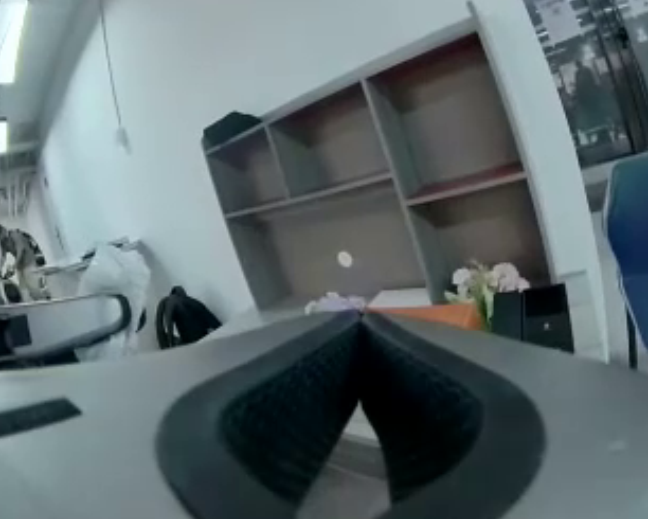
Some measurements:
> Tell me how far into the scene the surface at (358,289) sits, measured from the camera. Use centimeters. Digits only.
98.3
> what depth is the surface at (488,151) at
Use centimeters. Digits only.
60.0
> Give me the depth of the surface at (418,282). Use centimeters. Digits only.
85.4
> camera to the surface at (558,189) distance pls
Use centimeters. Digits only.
55.2
